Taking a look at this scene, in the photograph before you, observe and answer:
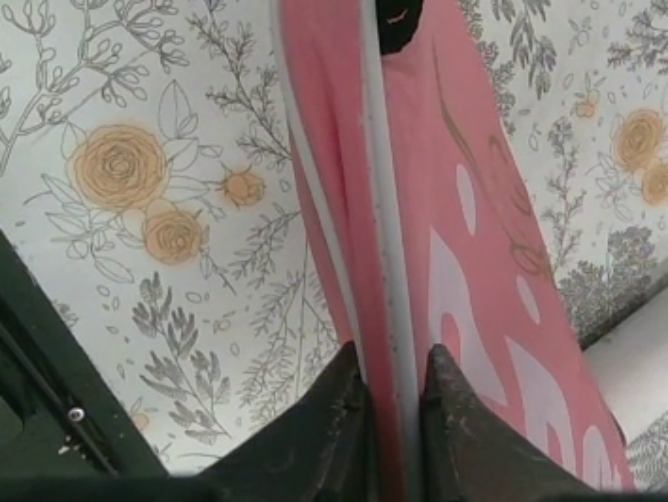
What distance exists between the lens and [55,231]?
0.330 meters

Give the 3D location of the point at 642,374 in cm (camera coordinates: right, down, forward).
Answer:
(19.7, 7.9, 45.2)

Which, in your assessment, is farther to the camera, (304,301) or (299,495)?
(304,301)

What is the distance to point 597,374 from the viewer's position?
45.7 centimetres

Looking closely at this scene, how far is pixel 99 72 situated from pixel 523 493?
281 millimetres

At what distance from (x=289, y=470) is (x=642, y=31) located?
0.402 m

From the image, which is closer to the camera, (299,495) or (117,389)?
(299,495)

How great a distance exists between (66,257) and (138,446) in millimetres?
115

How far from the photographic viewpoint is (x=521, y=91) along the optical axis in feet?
1.288

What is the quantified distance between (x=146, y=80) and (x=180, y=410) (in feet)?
0.565

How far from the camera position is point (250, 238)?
36.7 cm

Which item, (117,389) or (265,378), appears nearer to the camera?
(117,389)

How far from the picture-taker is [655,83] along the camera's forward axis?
0.427 meters

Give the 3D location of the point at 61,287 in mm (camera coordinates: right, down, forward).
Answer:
(-121, 17, 341)

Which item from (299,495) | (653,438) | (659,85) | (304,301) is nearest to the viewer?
(299,495)

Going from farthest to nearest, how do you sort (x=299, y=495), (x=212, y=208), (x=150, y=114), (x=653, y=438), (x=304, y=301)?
1. (x=653, y=438)
2. (x=304, y=301)
3. (x=212, y=208)
4. (x=150, y=114)
5. (x=299, y=495)

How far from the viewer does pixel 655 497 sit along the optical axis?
0.032m

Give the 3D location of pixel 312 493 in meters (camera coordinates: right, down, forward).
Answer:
(-0.002, 0.025, 0.075)

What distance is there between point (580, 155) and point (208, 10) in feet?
0.762

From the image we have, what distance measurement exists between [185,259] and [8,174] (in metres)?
0.085

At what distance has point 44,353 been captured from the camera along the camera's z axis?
35.8 cm

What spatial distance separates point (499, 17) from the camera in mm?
369

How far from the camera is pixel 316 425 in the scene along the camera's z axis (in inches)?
3.83
